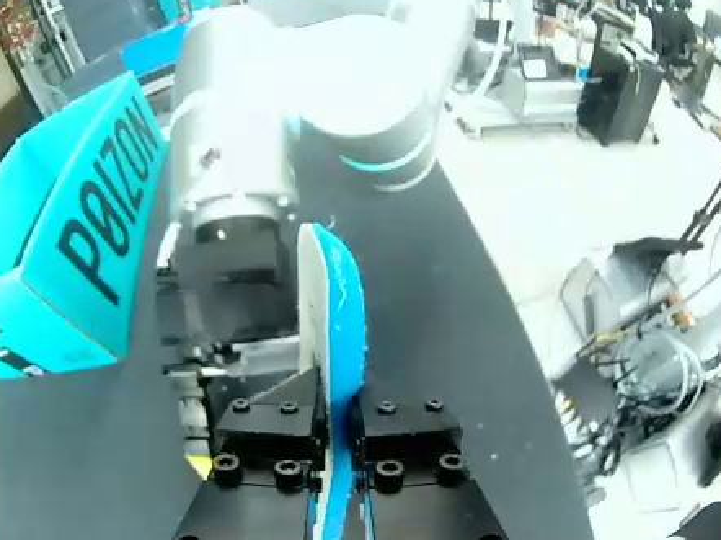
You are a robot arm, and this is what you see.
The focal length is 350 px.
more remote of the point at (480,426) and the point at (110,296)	The point at (110,296).
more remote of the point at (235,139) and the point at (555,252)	The point at (555,252).
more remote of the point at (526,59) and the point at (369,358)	The point at (526,59).
